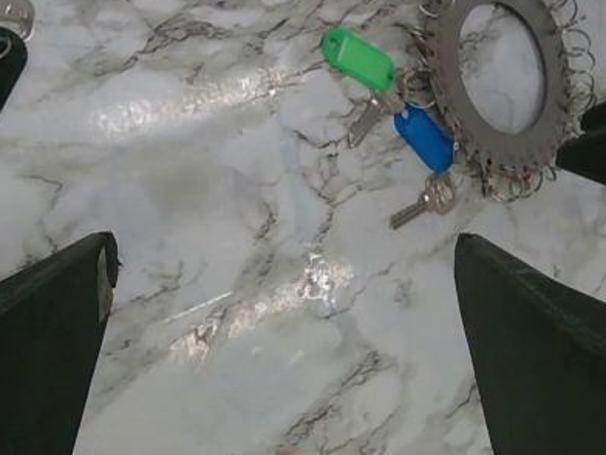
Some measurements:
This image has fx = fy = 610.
Prompt: If y counts upward from the bottom of the image, does min(y of the blue key at x=416, y=126, y of the green-tagged key at x=347, y=51) equal the y of the blue key at x=416, y=126?
Response: yes

Prompt: Between the blue key at x=416, y=126 and the image centre, which has the larger pixel x-coordinate, the object or the centre?
Response: the object

